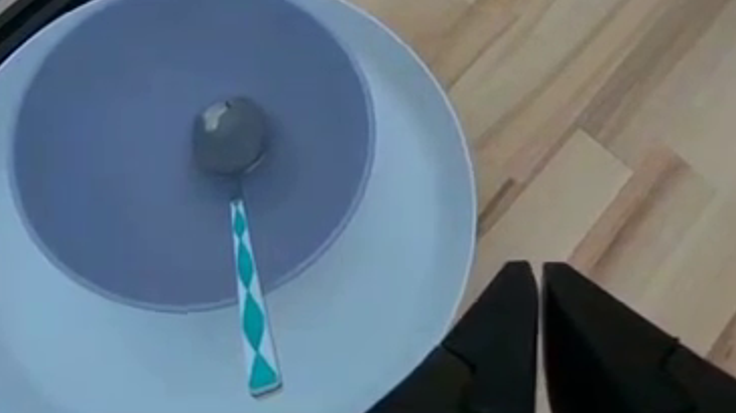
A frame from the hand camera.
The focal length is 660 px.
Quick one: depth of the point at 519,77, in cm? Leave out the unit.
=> 37.5
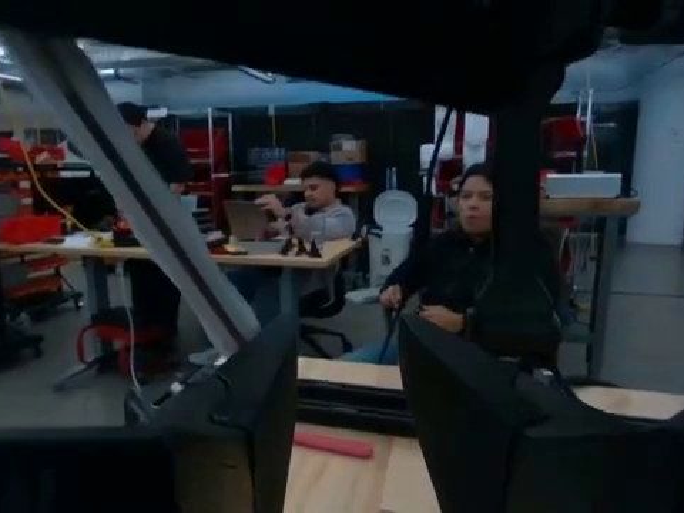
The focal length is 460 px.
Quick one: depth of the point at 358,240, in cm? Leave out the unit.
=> 236.5
